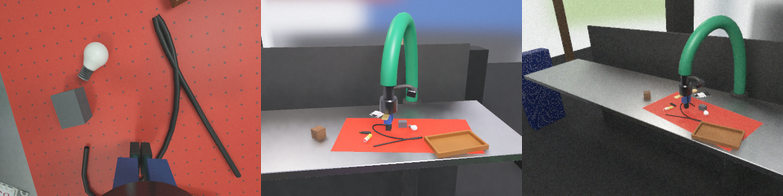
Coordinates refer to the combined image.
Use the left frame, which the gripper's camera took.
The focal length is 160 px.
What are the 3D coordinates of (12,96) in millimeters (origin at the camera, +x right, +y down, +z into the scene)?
(-131, -2, 174)

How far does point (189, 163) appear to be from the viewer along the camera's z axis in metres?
0.175

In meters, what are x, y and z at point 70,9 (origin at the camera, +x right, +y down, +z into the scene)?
(-0.058, -0.086, 0.152)

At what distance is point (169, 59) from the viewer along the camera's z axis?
0.150 m

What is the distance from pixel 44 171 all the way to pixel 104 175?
74mm

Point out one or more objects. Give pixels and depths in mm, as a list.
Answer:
- bulb [93, 59]: 138 mm
- block [71, 107]: 146 mm

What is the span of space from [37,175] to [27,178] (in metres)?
0.016

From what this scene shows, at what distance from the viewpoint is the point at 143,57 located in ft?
0.511

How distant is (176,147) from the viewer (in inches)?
6.77

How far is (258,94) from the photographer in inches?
6.12

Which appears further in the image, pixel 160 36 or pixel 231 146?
pixel 231 146

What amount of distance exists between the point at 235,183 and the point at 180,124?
0.312 feet

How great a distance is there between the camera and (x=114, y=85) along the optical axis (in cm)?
16.3

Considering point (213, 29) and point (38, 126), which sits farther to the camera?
point (38, 126)

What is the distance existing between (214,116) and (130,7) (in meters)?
0.137

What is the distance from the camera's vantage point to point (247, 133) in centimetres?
16.3

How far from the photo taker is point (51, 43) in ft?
0.523
